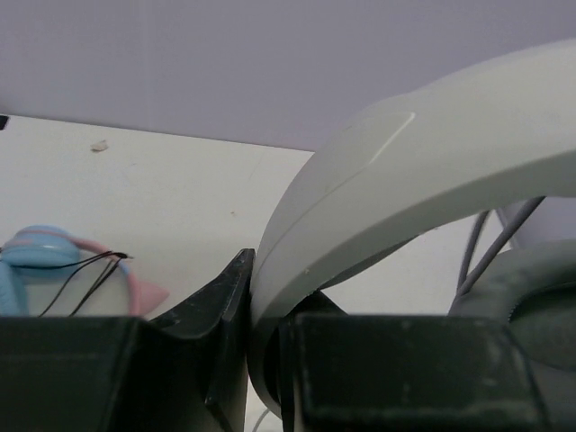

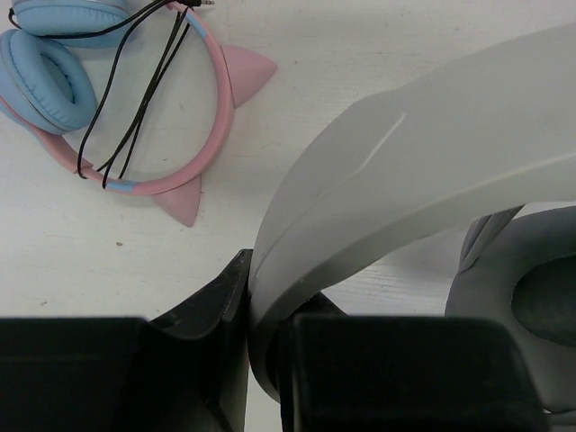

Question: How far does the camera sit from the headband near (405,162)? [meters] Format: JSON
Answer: {"estimate_m": 0.066}

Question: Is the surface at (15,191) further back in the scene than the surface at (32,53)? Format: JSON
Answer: {"estimate": true}

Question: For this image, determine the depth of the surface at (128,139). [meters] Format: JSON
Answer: {"estimate_m": 0.339}

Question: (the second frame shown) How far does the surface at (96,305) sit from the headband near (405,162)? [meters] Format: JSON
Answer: {"estimate_m": 0.400}

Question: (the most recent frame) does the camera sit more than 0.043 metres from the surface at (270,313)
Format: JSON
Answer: {"estimate": true}

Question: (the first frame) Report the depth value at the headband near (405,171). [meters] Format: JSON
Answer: {"estimate_m": 0.065}

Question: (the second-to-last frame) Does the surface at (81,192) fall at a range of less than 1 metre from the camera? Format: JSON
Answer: {"estimate": true}

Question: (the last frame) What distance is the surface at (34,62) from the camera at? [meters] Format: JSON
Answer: {"estimate_m": 0.271}

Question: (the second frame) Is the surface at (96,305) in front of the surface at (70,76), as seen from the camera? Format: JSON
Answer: {"estimate": false}

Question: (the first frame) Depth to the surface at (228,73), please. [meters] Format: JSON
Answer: {"estimate_m": 0.580}

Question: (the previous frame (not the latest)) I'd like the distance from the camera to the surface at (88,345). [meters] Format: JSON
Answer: {"estimate_m": 0.032}

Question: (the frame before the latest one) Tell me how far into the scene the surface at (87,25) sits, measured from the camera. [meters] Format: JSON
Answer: {"estimate_m": 0.495}

